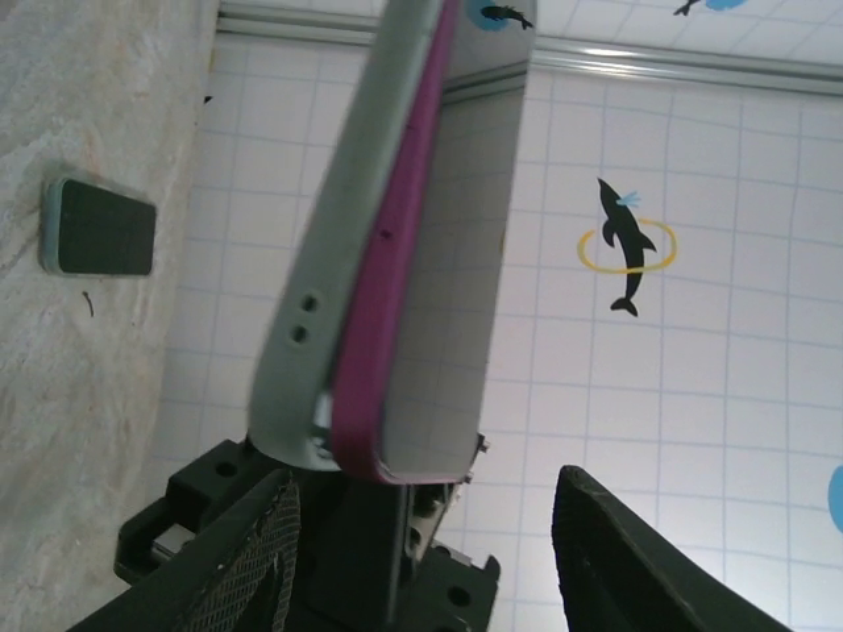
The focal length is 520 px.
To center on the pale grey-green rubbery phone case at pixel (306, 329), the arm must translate left.
